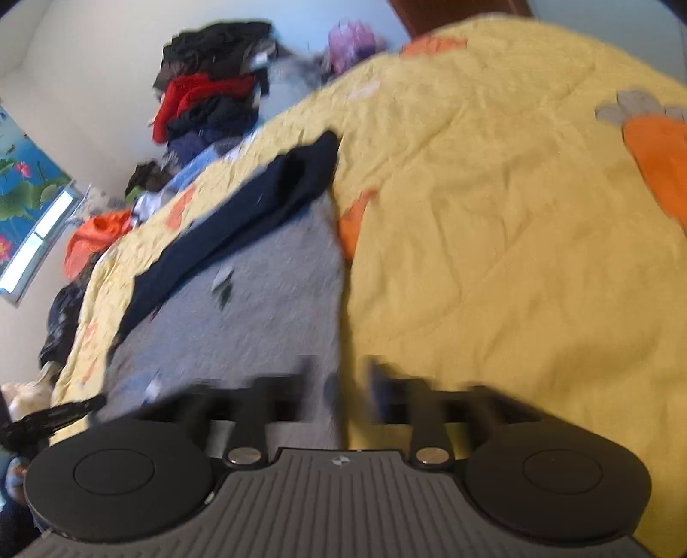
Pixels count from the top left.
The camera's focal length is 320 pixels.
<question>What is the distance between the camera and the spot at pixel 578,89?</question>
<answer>176 millimetres</answer>
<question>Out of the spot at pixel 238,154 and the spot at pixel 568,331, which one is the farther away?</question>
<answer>the spot at pixel 238,154</answer>
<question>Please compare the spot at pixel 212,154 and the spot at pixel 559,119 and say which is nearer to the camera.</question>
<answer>the spot at pixel 559,119</answer>
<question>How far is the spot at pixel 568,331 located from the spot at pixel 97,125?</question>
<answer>3307 millimetres</answer>
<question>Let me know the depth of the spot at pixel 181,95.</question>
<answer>1329 millimetres</answer>
